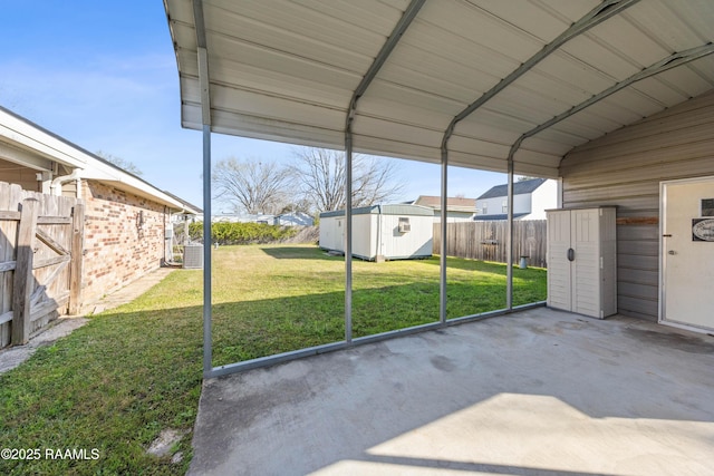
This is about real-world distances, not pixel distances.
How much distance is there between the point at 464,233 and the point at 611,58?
1037 centimetres

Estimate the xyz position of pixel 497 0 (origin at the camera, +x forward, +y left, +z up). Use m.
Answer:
(2.30, -1.04, 1.76)

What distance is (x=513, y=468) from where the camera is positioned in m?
1.75

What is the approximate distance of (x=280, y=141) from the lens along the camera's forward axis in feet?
10.4

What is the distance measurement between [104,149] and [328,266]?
743 inches

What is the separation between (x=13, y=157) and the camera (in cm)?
399

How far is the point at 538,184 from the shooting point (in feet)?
68.3

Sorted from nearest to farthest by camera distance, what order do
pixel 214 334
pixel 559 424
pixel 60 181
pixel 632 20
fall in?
pixel 559 424 → pixel 632 20 → pixel 214 334 → pixel 60 181

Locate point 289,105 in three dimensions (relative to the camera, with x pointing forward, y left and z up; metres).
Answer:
(3.03, 0.66, 1.29)

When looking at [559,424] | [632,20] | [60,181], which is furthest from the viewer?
[60,181]

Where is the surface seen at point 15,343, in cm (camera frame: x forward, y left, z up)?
(353, 388, -120)

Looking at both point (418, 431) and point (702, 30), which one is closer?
point (418, 431)

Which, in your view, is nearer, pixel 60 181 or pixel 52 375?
pixel 52 375

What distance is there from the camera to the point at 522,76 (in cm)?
321

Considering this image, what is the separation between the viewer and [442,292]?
4.22 m

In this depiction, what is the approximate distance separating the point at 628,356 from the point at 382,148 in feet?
11.4

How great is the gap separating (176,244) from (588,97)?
19.7m

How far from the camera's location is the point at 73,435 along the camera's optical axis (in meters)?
2.03

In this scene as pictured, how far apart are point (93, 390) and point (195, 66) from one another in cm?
282

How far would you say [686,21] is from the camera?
266cm

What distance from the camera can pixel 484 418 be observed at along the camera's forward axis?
2.21 metres

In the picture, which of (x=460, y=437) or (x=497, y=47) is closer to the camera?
(x=460, y=437)

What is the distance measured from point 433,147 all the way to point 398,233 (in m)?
8.49
